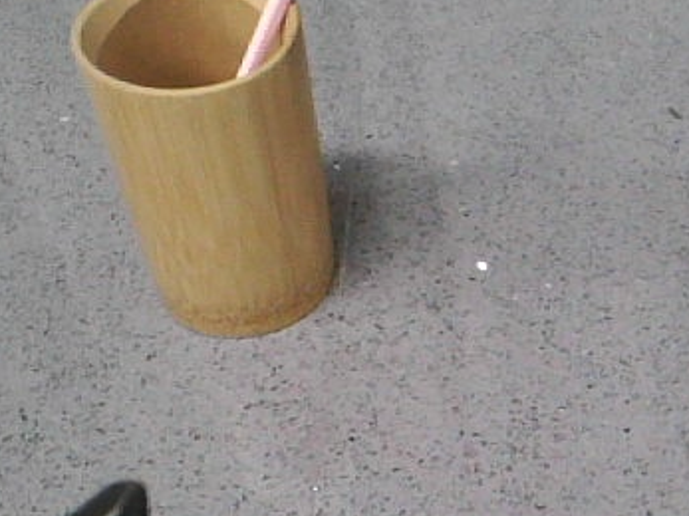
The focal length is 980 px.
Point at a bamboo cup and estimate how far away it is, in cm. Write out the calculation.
Position in the image: (213, 149)
Endpoints: (121, 182), (313, 115)
Span in the image = sqrt((313 - 121)^2 + (182 - 115)^2) = 203 px
Actual span ≈ 7.2 cm
Depth = focal length * actual span / span in the image = 980 * 7.2 / 203 = 34.8 cm
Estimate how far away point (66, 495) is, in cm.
35.8
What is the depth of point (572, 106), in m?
0.520
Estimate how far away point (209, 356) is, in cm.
40.1
